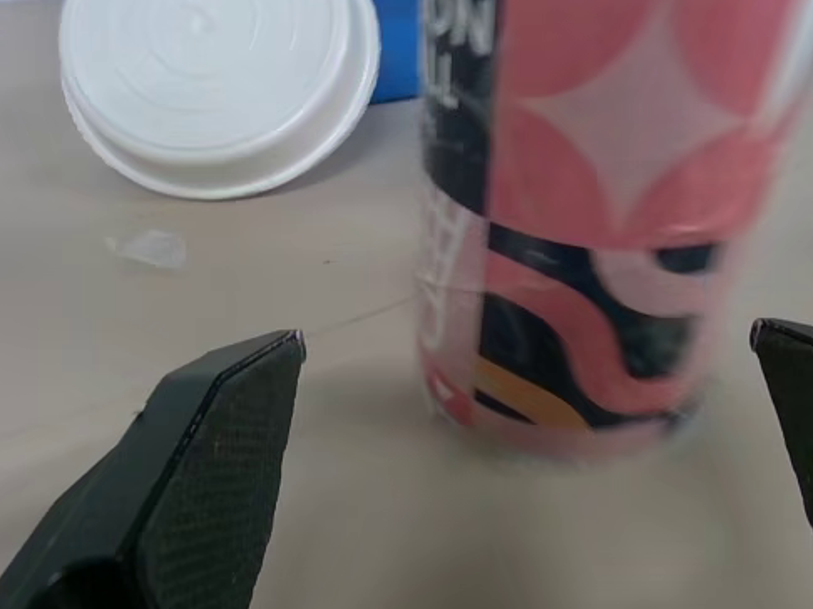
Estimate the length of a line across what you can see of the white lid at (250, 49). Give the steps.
True size ~ 9.9 cm
Edges: (61, 49), (378, 49)
Size in pixels = 378 - 61 = 317 px
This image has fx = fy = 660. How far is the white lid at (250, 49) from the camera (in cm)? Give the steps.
Distance = focal length * true size / size in pixels = 660 * 9.9 / 317 = 20.6 cm
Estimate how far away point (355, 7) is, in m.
0.22
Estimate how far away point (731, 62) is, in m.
0.09
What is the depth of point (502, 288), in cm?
11.3
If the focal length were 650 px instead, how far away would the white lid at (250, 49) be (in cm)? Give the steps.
Distance = focal length * true size / size in pixels = 650 * 9.9 / 317 = 20.3 cm
